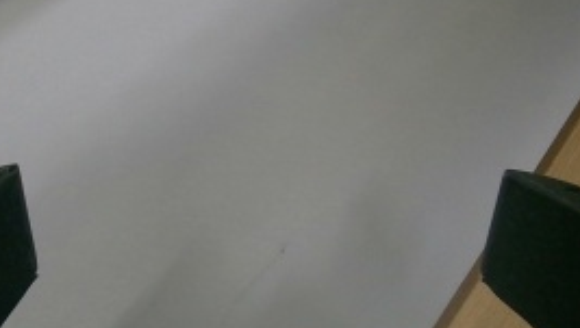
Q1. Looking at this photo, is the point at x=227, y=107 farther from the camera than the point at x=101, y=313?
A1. yes

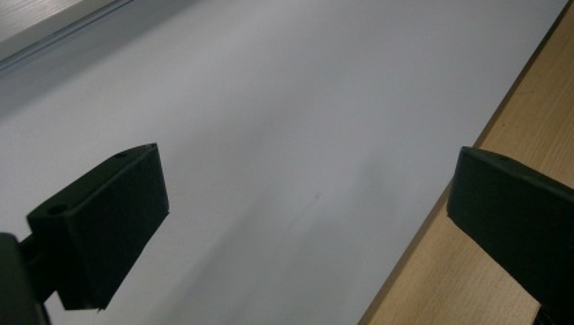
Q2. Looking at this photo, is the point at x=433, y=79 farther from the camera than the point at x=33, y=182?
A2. yes

